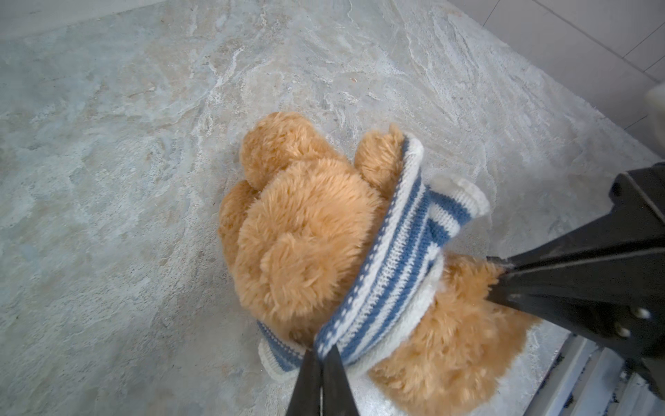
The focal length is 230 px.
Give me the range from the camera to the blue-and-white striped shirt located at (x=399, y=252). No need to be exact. 11 centimetres
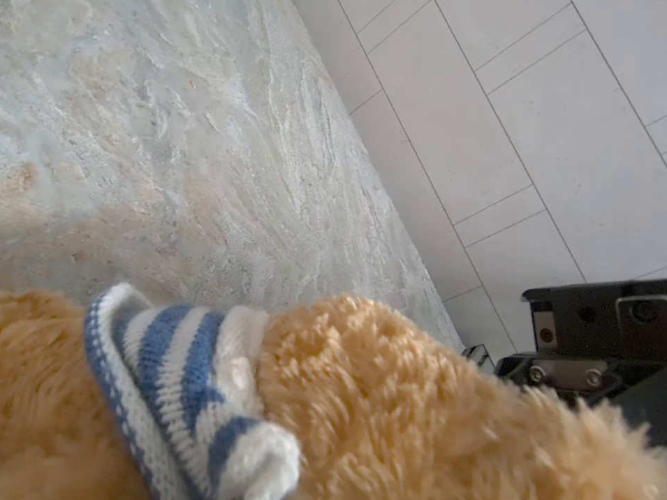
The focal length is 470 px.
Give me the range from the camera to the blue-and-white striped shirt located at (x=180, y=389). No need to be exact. 12 centimetres
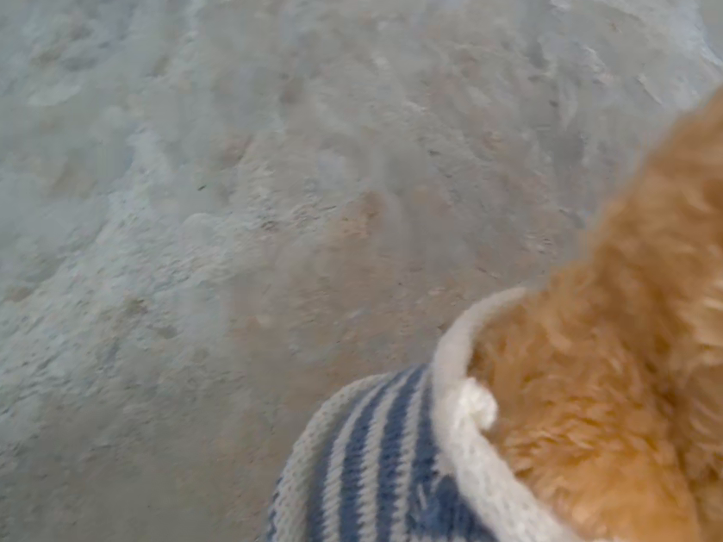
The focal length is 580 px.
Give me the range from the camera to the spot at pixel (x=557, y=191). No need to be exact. 31 centimetres
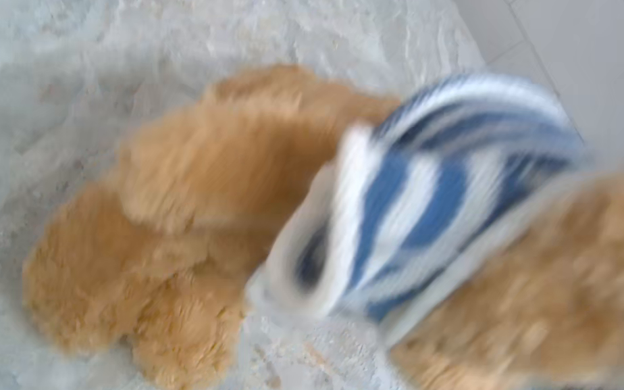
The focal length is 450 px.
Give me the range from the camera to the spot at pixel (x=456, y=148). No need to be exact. 14 centimetres
